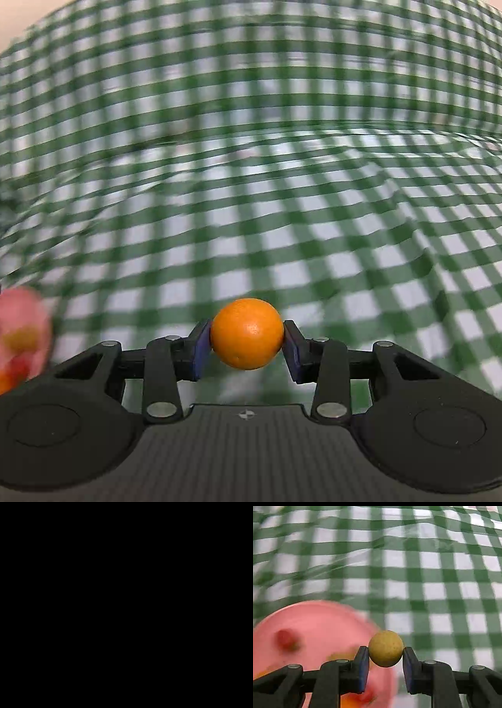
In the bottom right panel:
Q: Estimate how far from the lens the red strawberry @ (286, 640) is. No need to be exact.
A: 265 millimeters
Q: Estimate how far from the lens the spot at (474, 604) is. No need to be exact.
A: 334 millimeters
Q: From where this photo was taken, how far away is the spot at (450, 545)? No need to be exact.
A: 381 millimeters
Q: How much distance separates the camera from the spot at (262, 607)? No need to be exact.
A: 303 millimeters
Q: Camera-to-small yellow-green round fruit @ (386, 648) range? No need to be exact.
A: 133 millimeters
